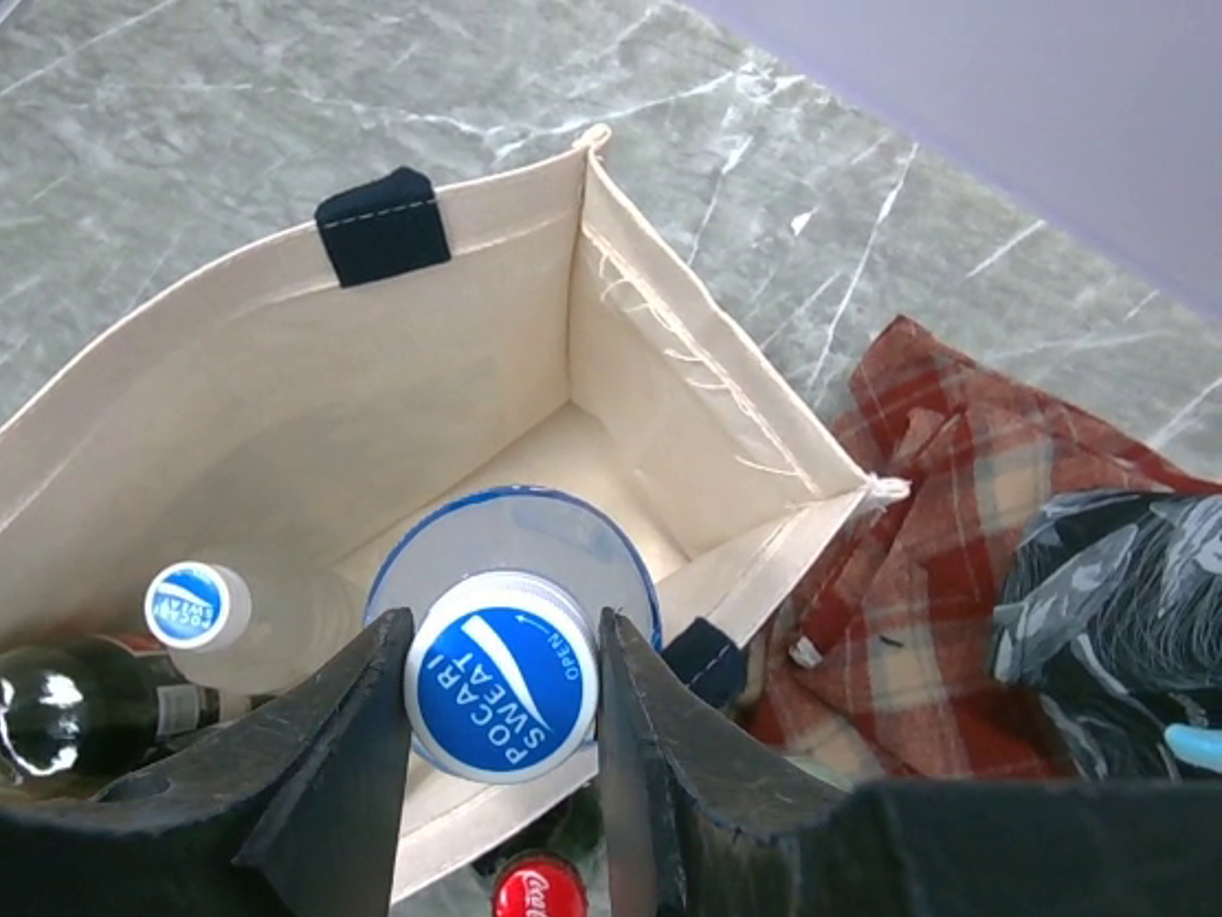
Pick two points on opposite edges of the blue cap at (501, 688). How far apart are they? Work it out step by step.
Real size ≈ 3.2 cm
Edges: (501, 572), (501, 781)
Size in the image = 781 - 572 = 209 px
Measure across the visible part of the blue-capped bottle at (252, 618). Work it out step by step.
Real size ≈ 5.9 cm
Edges: (252, 546), (252, 693)
Size in the image = 693 - 546 = 147 px
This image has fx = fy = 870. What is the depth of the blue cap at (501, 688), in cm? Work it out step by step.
Depth = focal length × real size / size in the image = 870 × 3.2 / 209 = 13.3 cm
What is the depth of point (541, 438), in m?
0.51
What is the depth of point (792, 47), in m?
0.55
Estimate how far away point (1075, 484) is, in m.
0.47
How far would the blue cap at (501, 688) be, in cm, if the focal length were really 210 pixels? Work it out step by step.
Depth = focal length × real size / size in the image = 210 × 3.2 / 209 = 3.2 cm
